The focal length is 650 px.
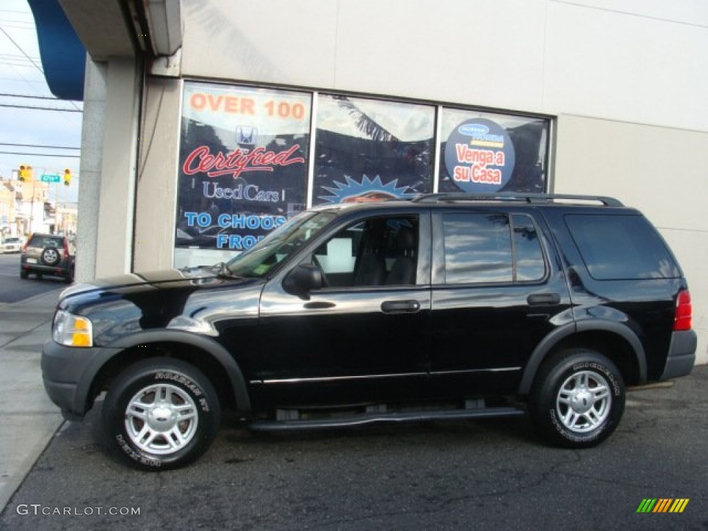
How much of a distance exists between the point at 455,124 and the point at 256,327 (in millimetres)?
5729

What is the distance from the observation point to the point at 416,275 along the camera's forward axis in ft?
15.4

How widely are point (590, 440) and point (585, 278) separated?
4.04ft

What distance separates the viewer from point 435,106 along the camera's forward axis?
8.98 meters

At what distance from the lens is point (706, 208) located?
971 cm

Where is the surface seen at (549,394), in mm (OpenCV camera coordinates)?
(1457, 962, 4859)

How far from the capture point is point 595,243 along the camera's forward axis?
16.8ft

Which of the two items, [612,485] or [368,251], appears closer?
[612,485]

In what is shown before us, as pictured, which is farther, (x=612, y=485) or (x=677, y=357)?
(x=677, y=357)

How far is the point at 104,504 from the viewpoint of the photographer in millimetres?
3838

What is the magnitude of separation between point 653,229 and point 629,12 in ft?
18.4

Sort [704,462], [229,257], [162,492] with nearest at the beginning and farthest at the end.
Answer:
1. [162,492]
2. [704,462]
3. [229,257]

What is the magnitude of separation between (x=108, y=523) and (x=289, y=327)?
5.15ft

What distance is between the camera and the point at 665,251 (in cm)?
523

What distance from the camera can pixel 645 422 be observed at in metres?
5.95

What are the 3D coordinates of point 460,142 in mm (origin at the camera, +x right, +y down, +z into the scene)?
(1491, -1724, 9148)

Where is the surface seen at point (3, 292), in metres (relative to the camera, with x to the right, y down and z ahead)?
(-9.33, 0.73, 17.36)

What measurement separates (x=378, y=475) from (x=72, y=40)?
8044 millimetres

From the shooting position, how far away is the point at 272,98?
8.47 metres

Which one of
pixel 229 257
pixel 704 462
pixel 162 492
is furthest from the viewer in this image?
pixel 229 257

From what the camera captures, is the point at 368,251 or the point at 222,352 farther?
the point at 368,251

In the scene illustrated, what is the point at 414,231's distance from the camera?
15.9 ft

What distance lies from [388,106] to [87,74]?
3.96 meters
